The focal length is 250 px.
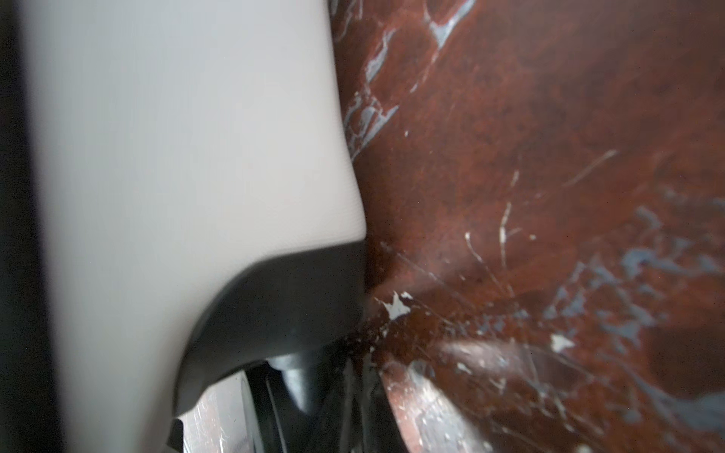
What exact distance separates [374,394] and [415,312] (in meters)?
0.032

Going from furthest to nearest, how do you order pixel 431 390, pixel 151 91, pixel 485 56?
1. pixel 431 390
2. pixel 485 56
3. pixel 151 91

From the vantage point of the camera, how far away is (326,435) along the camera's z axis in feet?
0.204

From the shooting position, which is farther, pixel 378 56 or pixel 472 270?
pixel 378 56

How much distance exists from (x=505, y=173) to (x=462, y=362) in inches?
2.28

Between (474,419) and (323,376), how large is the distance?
51 mm

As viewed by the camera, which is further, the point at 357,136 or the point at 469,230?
the point at 357,136

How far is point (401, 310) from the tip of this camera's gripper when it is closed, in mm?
30

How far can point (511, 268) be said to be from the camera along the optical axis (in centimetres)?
7.2

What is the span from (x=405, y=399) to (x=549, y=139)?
98mm

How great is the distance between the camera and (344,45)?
11.4 centimetres

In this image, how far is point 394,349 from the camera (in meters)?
0.105

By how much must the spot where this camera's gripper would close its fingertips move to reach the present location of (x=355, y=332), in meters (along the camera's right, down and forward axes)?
(0.002, -0.004, 0.028)

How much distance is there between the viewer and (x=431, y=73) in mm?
86

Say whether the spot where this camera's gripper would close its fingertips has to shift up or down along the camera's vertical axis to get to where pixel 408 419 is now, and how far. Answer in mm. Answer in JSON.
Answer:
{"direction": "down", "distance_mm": 21}

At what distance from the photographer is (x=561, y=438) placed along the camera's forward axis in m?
0.066

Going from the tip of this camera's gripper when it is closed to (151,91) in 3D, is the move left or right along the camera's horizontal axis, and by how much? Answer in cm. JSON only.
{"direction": "left", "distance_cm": 4.0}

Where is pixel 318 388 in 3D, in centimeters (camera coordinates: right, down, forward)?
(-1.2, 5.1, 8.8)

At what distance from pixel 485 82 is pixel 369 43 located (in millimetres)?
53

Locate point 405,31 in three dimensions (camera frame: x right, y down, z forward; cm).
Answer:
(1.9, -6.6, 9.1)

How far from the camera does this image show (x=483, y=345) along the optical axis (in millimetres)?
79

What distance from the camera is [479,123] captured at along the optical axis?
76 millimetres

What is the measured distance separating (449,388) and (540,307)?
0.136 ft

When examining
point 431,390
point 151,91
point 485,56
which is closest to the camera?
point 151,91

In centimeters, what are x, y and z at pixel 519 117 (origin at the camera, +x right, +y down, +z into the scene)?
(4.5, -2.8, 6.9)

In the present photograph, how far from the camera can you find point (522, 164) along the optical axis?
6.9 centimetres

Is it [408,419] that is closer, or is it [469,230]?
[469,230]
